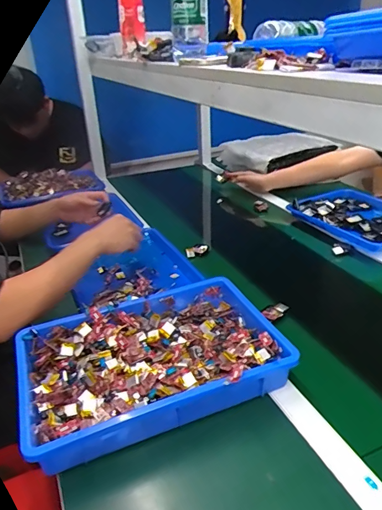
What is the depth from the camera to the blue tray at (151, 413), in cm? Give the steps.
Edges: (21, 453), (296, 347)
Actual size across the line of sight ≈ 45.3 cm
Size in pixels = √((296 - 21)² + (453 - 347)²) = 295 px
Focal length ≈ 410 px
Distance from the camera = focal length · actual size / size in pixels = 410 · 45.3 / 295 = 63.0 cm
